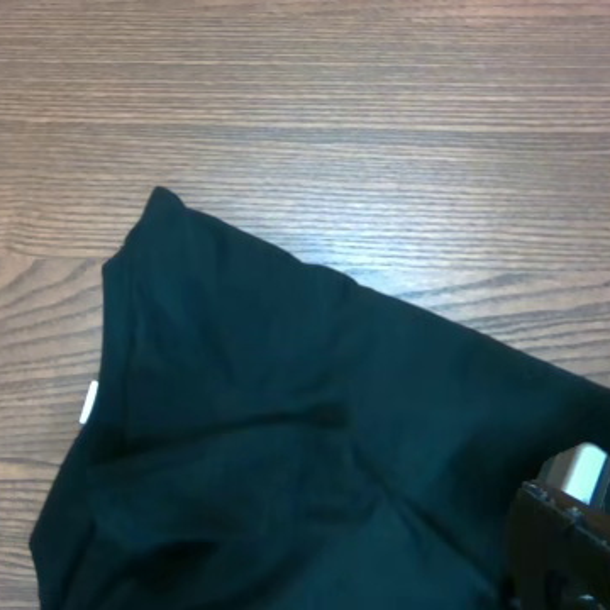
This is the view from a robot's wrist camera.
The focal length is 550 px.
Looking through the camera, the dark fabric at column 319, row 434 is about 32.3cm away.
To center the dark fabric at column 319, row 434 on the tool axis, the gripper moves 4.0cm right and 13.7cm down.
